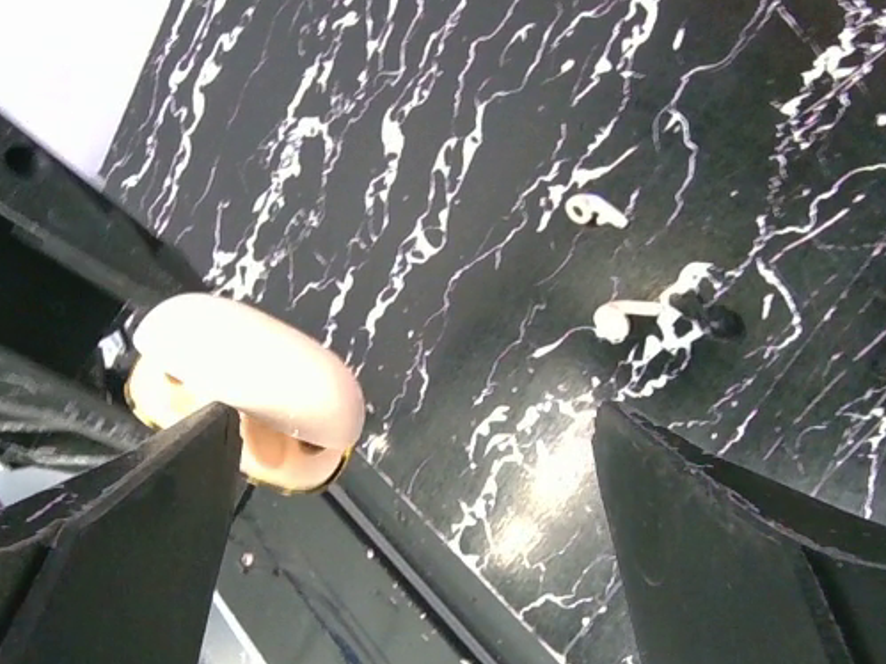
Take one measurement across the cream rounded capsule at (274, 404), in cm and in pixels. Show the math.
Actual size ≈ 5.3 cm
Opposite edges: (137, 331), (352, 446)
Apparent size = √((352 − 137)² + (446 − 331)²) = 244 px
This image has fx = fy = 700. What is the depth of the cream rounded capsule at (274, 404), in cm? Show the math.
Depth = focal length × actual size ÷ apparent size = 700 × 5.3 ÷ 244 = 15.2 cm
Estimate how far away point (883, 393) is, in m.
0.28
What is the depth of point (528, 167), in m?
0.39
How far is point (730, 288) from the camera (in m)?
0.32
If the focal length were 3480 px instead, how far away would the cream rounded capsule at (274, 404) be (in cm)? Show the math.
Depth = focal length × actual size ÷ apparent size = 3480 × 5.3 ÷ 244 = 75.6 cm
